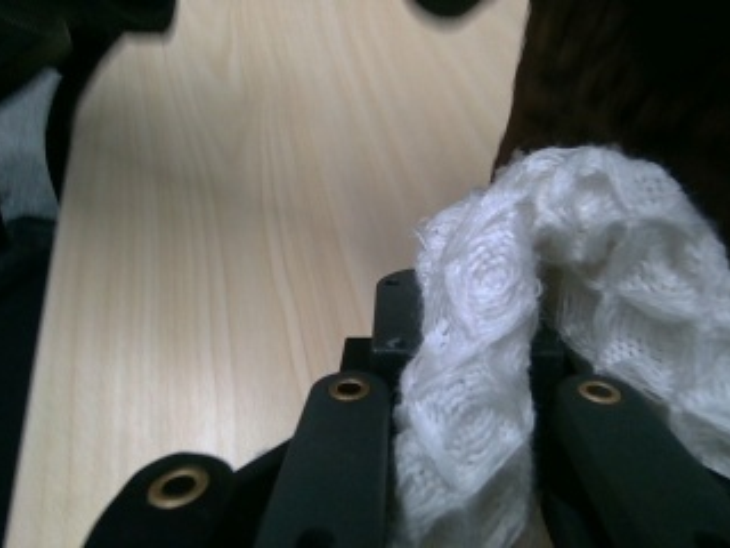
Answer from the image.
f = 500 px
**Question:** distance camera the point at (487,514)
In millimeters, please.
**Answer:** 68 millimeters

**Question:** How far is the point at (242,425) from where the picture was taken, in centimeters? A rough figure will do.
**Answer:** 16 centimeters

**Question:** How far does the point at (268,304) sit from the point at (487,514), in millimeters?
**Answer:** 129 millimeters

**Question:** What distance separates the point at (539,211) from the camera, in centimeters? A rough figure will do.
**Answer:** 8 centimeters

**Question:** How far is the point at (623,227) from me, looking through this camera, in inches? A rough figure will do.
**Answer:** 3 inches

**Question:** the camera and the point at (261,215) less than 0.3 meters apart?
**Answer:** yes

